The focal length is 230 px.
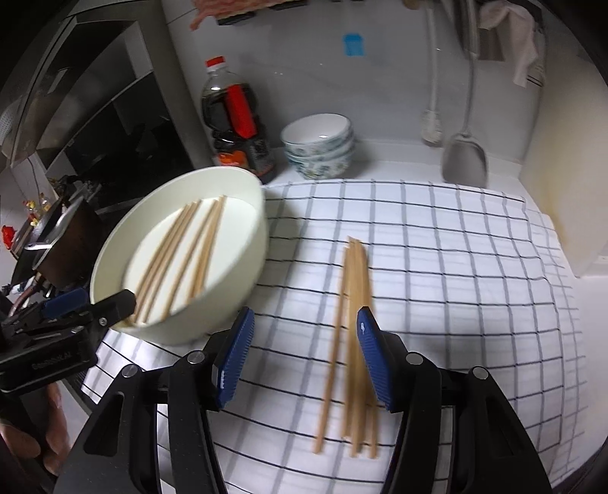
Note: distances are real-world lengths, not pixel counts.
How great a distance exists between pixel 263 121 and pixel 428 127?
1.040ft

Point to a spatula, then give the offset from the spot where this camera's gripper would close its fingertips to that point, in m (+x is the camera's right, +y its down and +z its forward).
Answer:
(464,158), offset (0.258, -0.201, 0.161)

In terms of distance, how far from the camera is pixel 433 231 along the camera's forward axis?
0.948 ft

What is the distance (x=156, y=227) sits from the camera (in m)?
0.365

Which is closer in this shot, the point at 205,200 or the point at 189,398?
the point at 189,398

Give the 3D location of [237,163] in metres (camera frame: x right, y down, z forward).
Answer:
(-0.118, -0.165, 0.370)

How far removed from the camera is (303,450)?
15.8cm

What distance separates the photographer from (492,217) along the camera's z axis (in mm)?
275

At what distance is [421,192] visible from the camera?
0.316 m

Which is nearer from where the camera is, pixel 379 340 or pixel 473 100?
pixel 379 340

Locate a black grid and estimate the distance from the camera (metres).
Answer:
(456, 266), 0.250 metres

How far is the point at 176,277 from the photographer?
27.8 cm

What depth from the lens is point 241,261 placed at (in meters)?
0.217

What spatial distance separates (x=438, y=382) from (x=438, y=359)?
0.169 m

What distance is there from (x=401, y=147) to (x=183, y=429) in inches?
19.21

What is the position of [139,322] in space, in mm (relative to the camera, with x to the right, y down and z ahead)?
(-217, 83, 242)

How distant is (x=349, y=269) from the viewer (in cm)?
27.2

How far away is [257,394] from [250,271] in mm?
129

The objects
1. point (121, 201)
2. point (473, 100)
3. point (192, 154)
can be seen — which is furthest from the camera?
point (121, 201)
